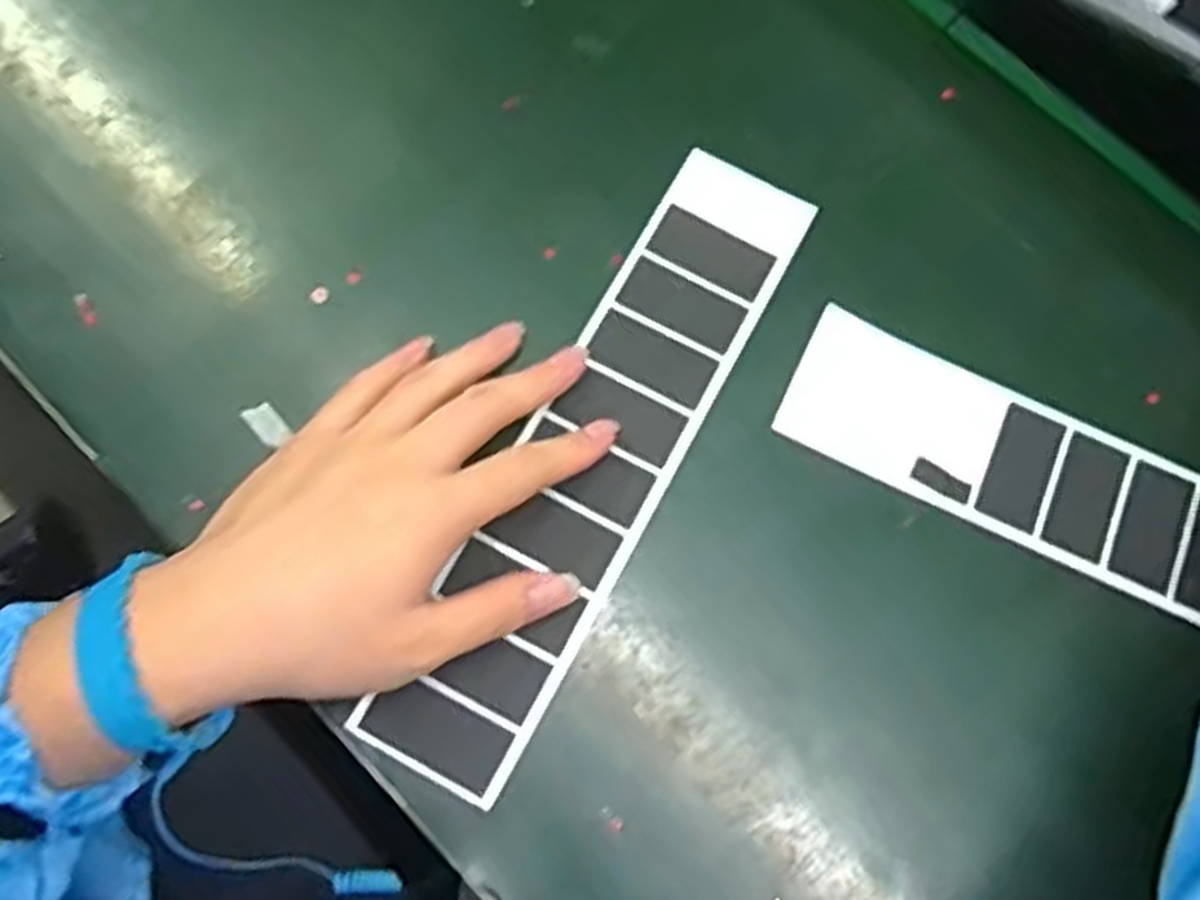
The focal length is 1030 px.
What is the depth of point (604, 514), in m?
0.388
